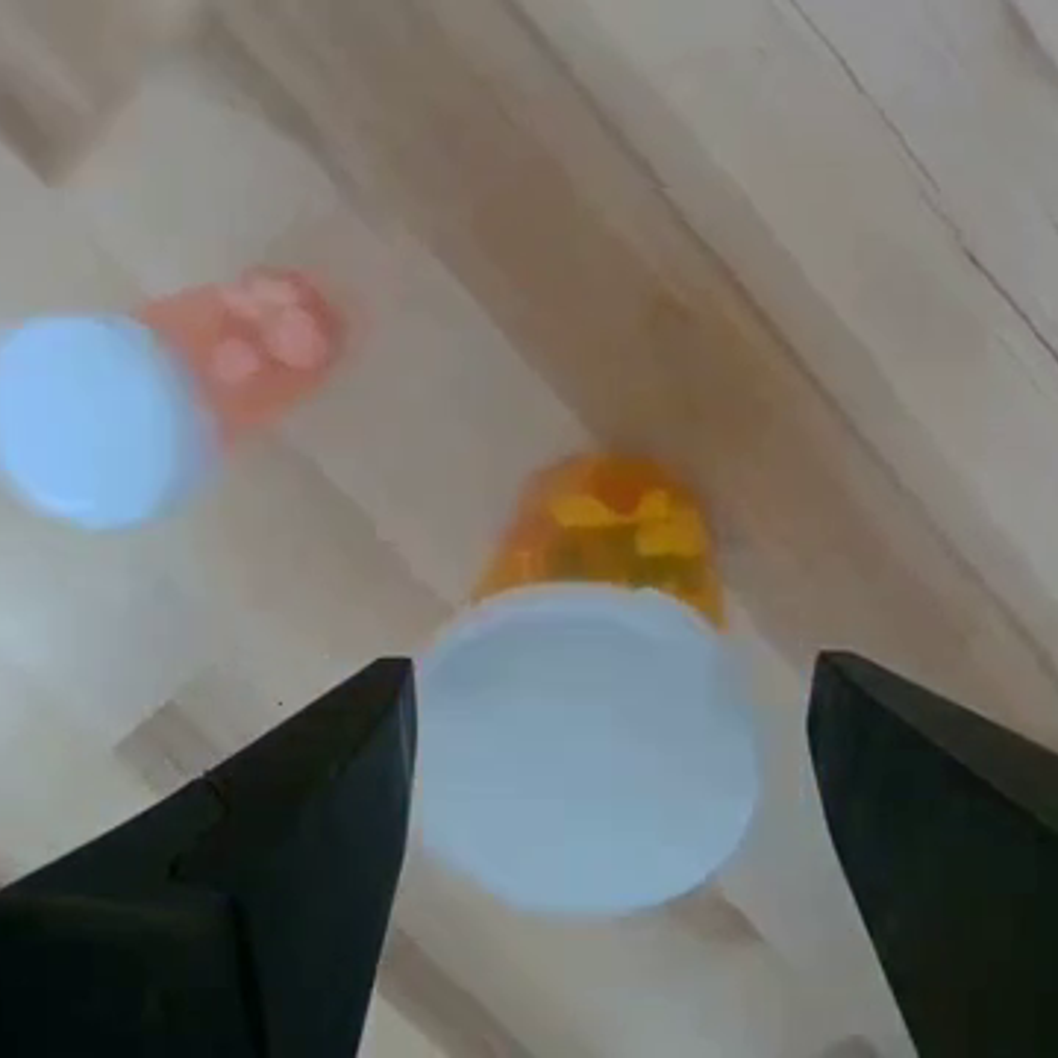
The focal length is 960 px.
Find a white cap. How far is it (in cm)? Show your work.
Position in the image: (95, 427)
Edge pixels: (30, 321), (149, 520)
Size in pixels = sqrt((149 - 30)^2 + (520 - 321)^2) = 232 px
True size ≈ 2.6 cm
Distance from the camera = focal length * true size / size in pixels = 960 * 2.6 / 232 = 10.8 cm
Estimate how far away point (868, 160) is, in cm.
14.2
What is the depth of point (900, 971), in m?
0.085
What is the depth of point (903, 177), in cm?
14.2
